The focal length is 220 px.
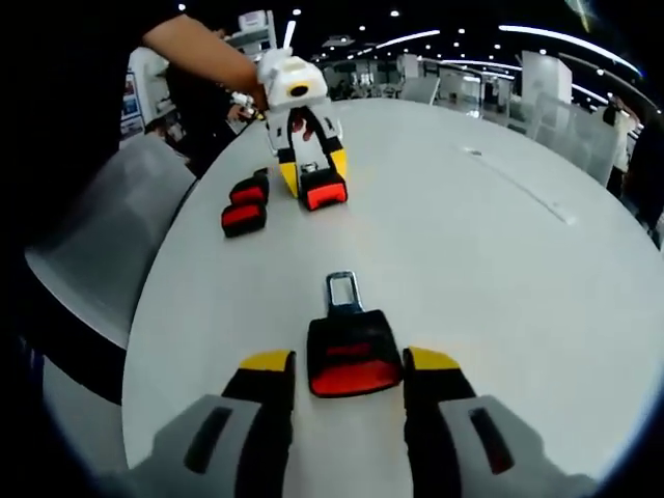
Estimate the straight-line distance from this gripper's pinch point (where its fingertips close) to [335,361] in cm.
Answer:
2.9

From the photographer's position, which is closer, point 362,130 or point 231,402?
point 231,402

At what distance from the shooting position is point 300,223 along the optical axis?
240 millimetres

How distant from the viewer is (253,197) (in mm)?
259

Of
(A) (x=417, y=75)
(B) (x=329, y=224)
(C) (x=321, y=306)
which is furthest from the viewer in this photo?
(A) (x=417, y=75)

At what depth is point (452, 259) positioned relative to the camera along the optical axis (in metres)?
0.180

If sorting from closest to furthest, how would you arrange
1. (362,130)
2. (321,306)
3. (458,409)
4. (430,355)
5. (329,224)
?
(458,409) → (430,355) → (321,306) → (329,224) → (362,130)

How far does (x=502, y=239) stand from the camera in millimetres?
190

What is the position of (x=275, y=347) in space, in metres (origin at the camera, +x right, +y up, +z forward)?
(-0.045, -0.065, 0.141)

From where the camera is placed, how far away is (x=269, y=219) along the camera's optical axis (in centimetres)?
25.5

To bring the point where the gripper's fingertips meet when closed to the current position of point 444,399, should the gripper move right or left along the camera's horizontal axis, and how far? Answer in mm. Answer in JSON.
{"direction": "right", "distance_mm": 32}

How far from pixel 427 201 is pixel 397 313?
16.1 cm

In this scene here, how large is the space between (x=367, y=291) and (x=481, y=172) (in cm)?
32.1

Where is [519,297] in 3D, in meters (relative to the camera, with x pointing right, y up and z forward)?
(0.156, -0.037, 0.140)

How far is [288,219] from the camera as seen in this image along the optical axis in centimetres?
24.9

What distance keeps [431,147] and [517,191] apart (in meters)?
0.212

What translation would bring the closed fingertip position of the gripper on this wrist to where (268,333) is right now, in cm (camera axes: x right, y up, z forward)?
(-5.7, 0.4, 2.3)

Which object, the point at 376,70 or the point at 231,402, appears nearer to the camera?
the point at 231,402

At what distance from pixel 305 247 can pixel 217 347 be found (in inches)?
4.83

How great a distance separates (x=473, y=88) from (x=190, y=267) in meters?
6.658

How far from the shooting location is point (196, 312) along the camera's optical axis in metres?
0.165

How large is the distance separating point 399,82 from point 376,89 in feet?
2.648

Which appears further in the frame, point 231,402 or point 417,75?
point 417,75

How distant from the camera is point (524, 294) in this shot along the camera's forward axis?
141 millimetres

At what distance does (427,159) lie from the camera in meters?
0.351

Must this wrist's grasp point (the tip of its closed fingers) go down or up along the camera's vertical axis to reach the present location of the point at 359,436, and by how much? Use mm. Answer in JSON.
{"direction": "down", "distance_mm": 42}

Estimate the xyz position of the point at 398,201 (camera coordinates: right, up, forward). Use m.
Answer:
(0.072, 0.064, 0.254)
